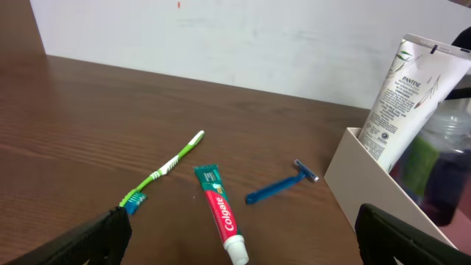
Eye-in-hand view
If the image were flipped only top to bottom, which side of the white tube would the toothpaste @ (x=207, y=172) be on, right or left?
left
After rotating the image 180 degrees, would the toothpaste be shown lower than the white tube?
no
With y pointing up, when moving the mouse from the toothpaste to the white tube, is the vertical offset negative or positive?
positive
Suppose I mirror this picture across its horizontal axis. Would the white tube then appear on the right or left?
right
